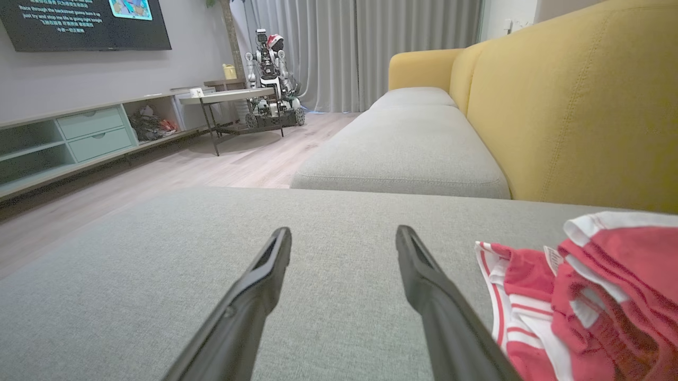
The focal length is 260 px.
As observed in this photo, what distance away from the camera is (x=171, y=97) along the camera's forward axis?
228.5 centimetres

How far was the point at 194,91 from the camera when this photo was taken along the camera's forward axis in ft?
6.700

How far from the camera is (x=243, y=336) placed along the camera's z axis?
0.067 meters

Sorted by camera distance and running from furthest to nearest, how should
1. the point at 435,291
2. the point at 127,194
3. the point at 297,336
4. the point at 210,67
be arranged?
the point at 210,67
the point at 127,194
the point at 297,336
the point at 435,291

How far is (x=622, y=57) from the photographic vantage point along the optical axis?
1.258 ft

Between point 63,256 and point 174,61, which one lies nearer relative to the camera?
point 63,256

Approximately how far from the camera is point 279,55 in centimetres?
286.0

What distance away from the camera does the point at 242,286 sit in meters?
0.078

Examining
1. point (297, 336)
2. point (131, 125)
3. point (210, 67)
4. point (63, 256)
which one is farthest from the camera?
point (210, 67)

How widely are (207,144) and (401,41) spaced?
264.7 cm

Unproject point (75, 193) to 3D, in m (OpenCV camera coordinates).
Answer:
(-1.771, -0.123, 1.690)

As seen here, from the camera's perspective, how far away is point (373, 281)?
0.881ft

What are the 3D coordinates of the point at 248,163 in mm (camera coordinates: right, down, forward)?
(-678, -359, 1955)

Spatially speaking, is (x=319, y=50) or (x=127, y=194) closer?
(x=127, y=194)

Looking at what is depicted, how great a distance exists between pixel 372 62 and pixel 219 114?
2.080 metres

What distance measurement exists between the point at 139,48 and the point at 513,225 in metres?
3.103

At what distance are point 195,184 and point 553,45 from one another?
176.6 cm

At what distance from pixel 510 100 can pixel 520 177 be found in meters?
0.264

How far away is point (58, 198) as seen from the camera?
1.629 metres

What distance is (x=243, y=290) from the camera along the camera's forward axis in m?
0.077

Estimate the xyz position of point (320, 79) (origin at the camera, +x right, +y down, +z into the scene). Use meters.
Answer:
(-0.276, -1.913, 3.766)

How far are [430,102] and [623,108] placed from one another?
1.270 metres

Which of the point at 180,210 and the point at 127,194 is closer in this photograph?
the point at 180,210
